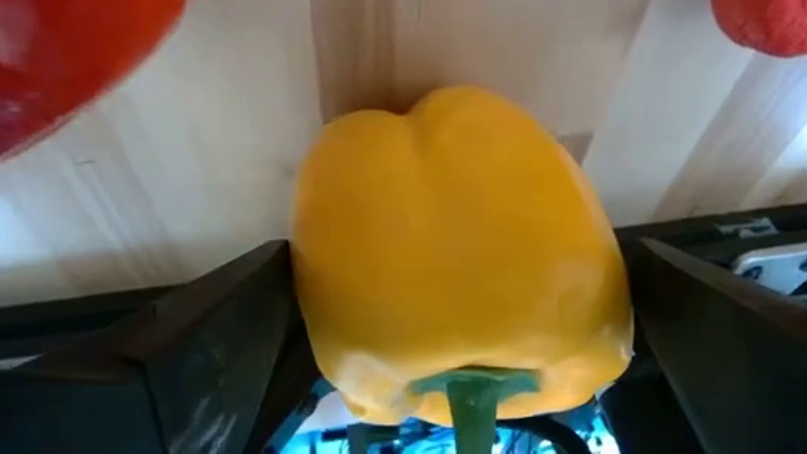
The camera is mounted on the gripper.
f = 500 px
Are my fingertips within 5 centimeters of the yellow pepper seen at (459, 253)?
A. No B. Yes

B

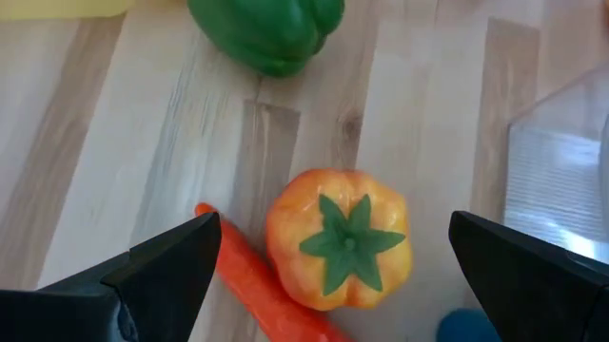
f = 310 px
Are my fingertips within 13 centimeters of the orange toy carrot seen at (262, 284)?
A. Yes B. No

A

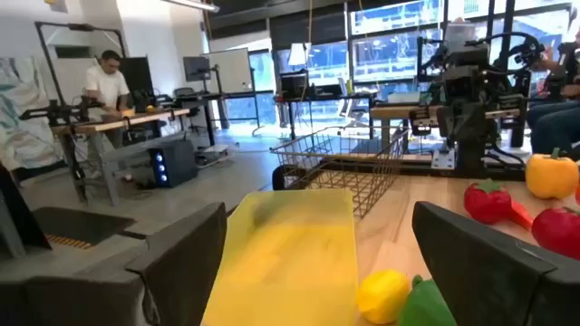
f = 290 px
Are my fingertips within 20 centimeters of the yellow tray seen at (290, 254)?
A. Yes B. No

B

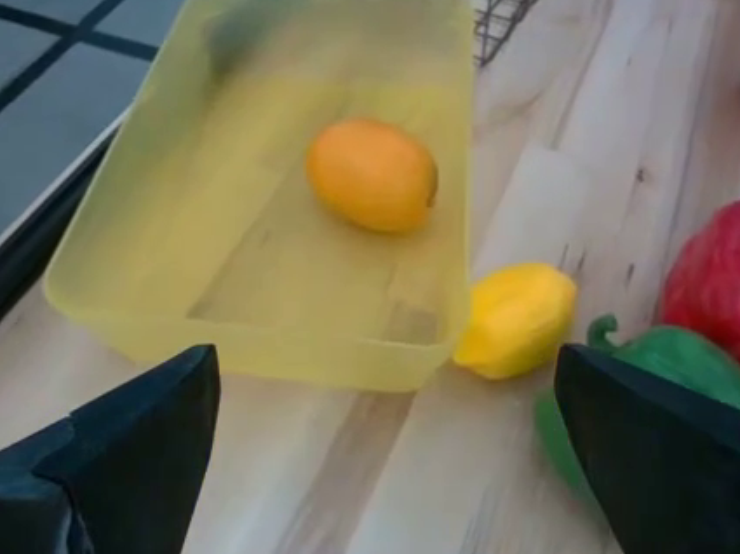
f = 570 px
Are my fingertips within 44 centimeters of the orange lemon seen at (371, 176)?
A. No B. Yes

B

